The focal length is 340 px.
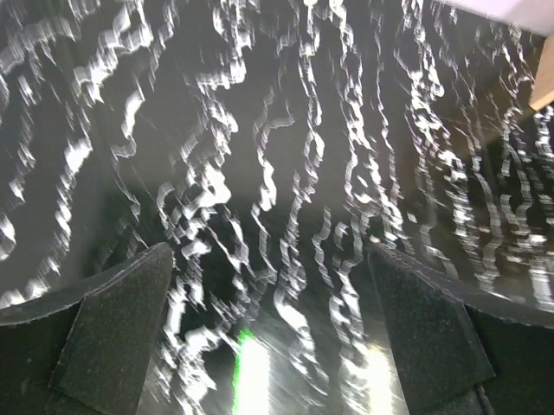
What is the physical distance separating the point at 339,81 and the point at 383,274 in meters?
0.37

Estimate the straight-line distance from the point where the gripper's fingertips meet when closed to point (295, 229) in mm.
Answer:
185

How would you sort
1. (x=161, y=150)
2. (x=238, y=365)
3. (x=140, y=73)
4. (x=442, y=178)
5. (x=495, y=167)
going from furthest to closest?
(x=495, y=167)
(x=442, y=178)
(x=140, y=73)
(x=161, y=150)
(x=238, y=365)

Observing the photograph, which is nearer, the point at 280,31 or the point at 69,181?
the point at 69,181

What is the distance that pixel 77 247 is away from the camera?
273 mm

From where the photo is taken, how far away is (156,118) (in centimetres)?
33.6

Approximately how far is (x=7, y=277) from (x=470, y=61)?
64.1 centimetres

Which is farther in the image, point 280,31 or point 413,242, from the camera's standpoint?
point 280,31

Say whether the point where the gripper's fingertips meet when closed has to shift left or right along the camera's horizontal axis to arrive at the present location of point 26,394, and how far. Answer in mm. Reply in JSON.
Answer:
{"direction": "left", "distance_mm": 39}

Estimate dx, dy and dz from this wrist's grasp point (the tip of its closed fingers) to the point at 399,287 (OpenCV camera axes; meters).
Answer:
(0.037, 0.003, -0.052)

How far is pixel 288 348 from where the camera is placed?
0.29 metres

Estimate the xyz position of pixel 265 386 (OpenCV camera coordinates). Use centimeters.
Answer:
(-1.1, 14.4, 27.4)

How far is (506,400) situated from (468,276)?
1.182ft

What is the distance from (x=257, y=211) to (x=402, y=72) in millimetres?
307

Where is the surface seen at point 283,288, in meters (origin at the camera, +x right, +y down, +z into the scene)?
(0.005, 0.071, 0.308)

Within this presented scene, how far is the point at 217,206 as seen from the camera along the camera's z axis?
320mm

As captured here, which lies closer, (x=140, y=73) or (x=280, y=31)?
(x=140, y=73)

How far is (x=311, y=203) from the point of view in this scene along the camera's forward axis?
0.35 m

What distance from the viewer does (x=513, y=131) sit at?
0.49 m

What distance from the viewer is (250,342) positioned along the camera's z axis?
28.3 centimetres

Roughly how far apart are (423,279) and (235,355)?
0.716ft

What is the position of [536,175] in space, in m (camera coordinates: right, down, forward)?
(0.359, -0.048, 0.465)

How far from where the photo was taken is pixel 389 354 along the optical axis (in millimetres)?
102

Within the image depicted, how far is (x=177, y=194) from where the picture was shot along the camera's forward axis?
12.33 inches

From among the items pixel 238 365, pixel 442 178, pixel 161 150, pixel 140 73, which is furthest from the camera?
pixel 442 178

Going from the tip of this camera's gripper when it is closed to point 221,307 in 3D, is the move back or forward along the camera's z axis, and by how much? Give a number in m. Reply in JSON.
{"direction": "forward", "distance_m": 0.138}

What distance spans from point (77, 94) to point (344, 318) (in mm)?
333
